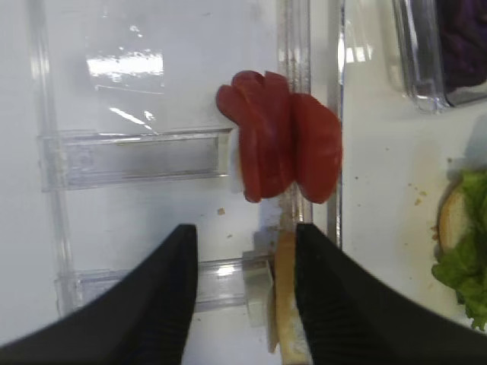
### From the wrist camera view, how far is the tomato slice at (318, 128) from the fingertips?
About 9.7 cm

